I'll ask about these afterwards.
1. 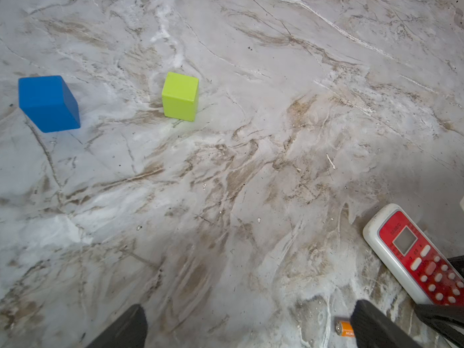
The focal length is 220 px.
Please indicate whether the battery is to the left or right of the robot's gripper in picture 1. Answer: right
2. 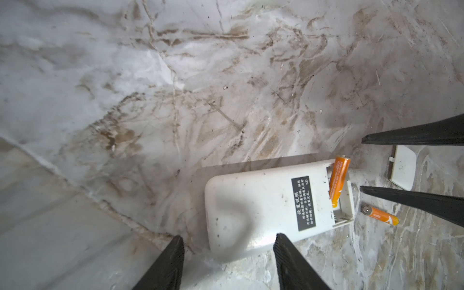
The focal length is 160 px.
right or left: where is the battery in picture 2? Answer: right
